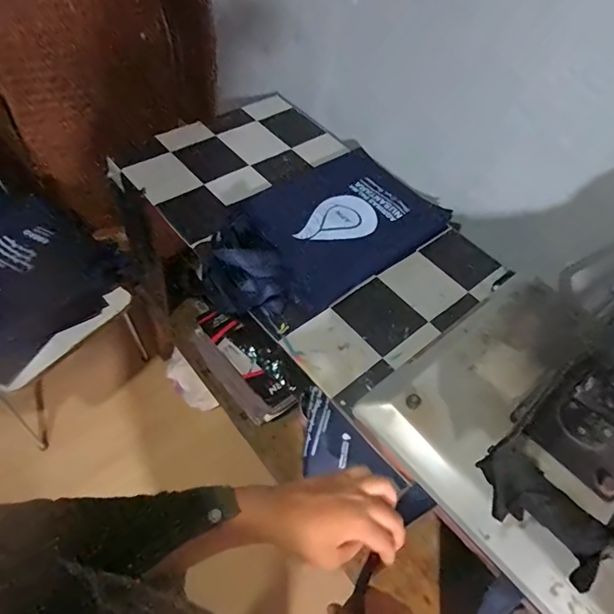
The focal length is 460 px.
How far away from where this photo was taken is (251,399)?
1.21m

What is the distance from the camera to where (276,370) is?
1.17 meters

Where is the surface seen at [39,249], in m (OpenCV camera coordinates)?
(-0.721, -0.156, 1.250)

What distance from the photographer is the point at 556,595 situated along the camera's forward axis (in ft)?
1.46

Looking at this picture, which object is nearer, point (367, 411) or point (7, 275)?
point (367, 411)

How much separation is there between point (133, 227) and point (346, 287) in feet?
2.23

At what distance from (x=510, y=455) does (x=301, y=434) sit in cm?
80.8

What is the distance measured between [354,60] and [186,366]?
3.408 feet

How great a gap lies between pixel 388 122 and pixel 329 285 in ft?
1.82

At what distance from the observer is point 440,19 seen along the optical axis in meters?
1.06

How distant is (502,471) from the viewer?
16.48 inches

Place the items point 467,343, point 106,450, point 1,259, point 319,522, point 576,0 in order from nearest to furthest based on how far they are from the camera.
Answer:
point 319,522 < point 467,343 < point 576,0 < point 1,259 < point 106,450

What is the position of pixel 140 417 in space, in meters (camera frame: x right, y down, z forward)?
(-0.558, 0.373, 1.561)

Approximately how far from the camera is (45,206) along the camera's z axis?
3.913 feet

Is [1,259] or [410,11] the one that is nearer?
[410,11]

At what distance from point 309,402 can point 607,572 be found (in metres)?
0.72

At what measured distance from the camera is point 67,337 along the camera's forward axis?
1.16 meters

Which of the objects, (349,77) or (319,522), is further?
(349,77)

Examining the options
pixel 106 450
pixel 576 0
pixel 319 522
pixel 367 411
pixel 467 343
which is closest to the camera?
pixel 319 522

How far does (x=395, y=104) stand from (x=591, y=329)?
30.91 inches

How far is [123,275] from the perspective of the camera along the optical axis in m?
1.36

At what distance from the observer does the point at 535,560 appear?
45.7cm

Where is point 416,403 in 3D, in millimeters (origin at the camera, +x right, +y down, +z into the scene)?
(127, 113, 541)
